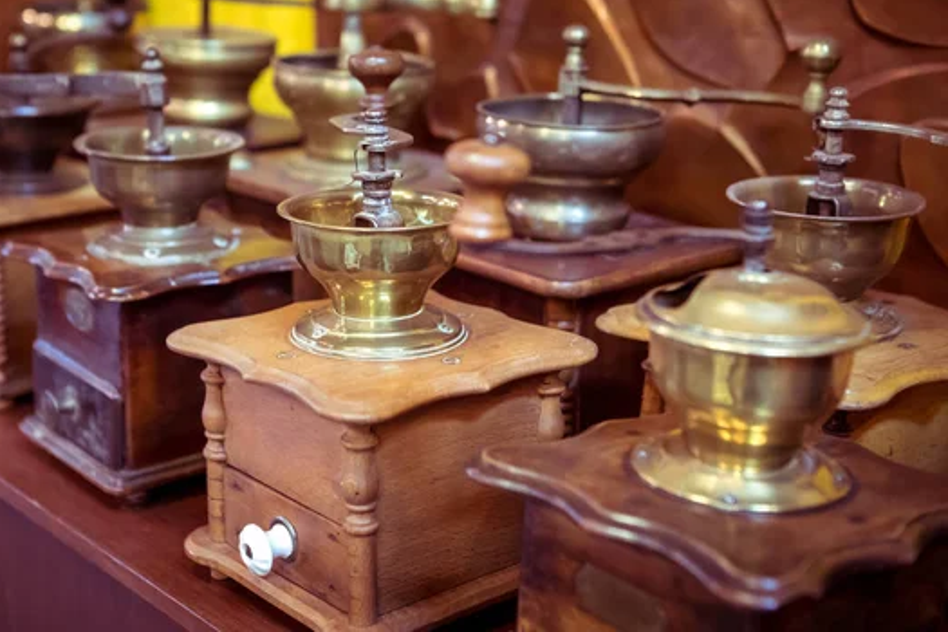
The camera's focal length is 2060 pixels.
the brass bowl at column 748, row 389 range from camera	81.3cm.
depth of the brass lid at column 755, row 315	81.1cm.
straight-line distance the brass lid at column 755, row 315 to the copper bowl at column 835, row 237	16.2cm.
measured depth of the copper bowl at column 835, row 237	95.7cm.
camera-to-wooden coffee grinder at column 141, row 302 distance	108.4cm.
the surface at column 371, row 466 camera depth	91.0cm.
